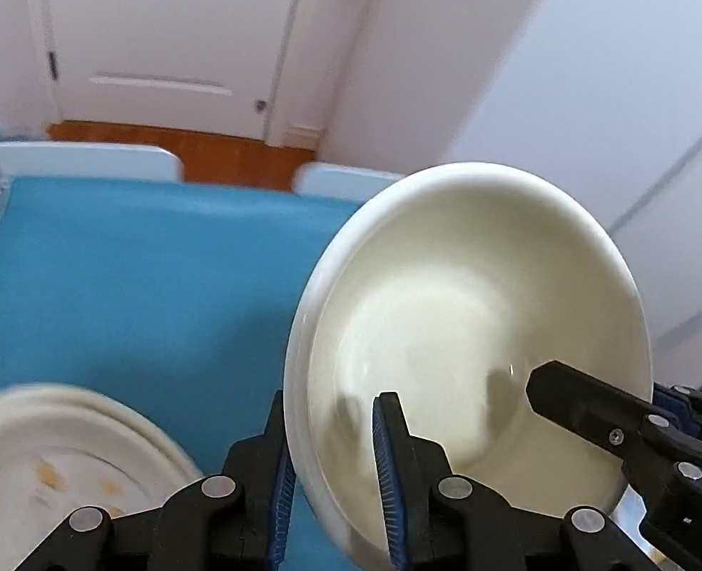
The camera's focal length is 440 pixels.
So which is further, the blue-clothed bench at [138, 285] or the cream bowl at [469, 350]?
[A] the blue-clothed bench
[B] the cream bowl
A
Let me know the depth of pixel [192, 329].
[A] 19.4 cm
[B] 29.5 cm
B
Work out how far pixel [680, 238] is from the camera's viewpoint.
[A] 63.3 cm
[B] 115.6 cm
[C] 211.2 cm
A
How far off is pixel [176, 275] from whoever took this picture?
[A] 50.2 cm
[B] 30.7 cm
B
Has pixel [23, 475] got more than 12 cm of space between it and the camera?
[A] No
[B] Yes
B
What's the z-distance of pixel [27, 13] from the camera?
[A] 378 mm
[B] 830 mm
B
